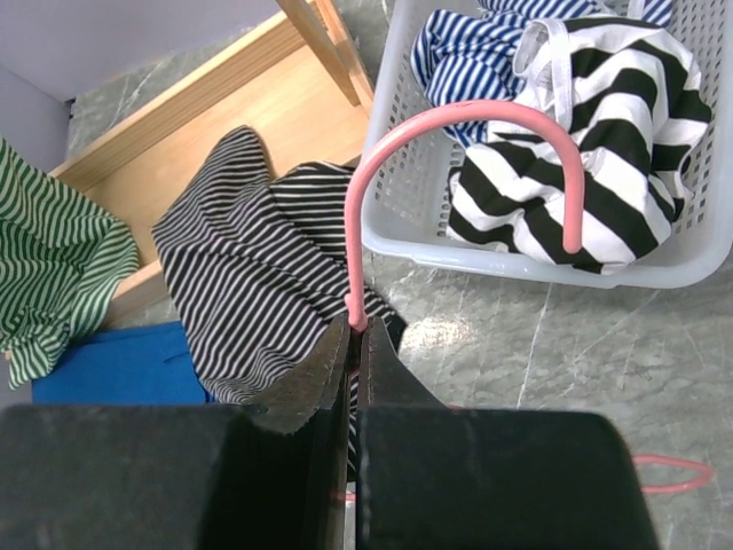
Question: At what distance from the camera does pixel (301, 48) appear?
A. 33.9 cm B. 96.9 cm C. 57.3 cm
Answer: C

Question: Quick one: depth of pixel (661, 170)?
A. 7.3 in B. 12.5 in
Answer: B

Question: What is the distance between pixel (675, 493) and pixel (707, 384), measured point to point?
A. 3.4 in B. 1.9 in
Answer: A

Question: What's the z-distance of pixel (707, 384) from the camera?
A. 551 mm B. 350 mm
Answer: B

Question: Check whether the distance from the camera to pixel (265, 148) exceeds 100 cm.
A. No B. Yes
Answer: A

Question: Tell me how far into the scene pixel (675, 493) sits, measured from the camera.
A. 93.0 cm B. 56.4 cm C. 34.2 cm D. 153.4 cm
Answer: C

